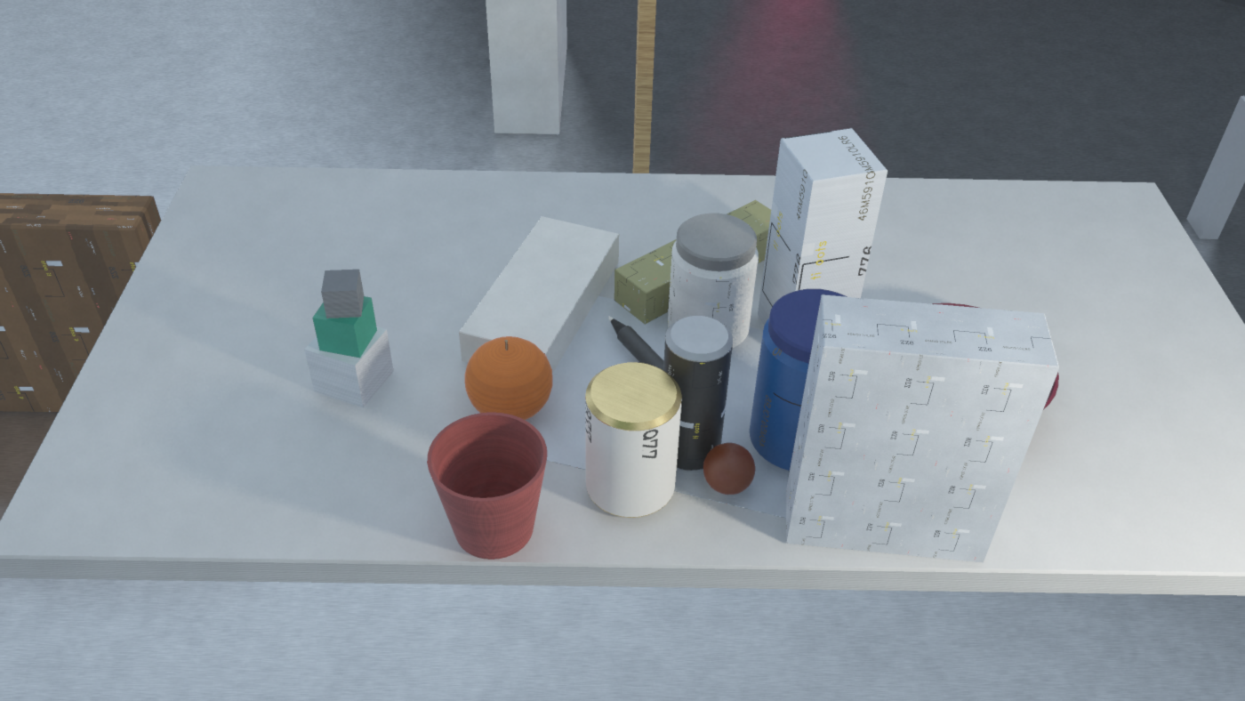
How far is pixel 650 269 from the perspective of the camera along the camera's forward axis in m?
1.071

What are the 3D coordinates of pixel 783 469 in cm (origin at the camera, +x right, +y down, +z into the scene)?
(13.7, 10.1, 93.7)

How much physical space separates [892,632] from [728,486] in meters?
1.035

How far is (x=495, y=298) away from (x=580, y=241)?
0.393ft

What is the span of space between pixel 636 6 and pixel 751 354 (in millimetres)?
2685

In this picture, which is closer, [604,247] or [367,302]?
[367,302]

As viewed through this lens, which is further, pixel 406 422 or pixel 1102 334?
pixel 1102 334

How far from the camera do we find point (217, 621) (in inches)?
70.39

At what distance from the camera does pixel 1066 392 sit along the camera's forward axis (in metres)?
1.014

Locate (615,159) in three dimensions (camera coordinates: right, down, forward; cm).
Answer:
(-1.7, -49.0, 283.1)

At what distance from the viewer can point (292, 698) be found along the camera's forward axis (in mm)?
1688

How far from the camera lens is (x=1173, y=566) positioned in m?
0.870

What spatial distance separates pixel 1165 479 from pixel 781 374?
1.167 feet

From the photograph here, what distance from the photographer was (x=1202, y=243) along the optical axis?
102.77 inches

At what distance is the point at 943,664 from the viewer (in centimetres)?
175.4

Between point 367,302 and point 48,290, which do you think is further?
point 48,290

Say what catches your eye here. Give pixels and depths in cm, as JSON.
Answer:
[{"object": "block", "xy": [346, 331], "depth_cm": 93.7}, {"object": "can", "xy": [631, 439], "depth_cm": 82.8}]

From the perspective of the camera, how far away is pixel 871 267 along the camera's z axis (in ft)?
3.767
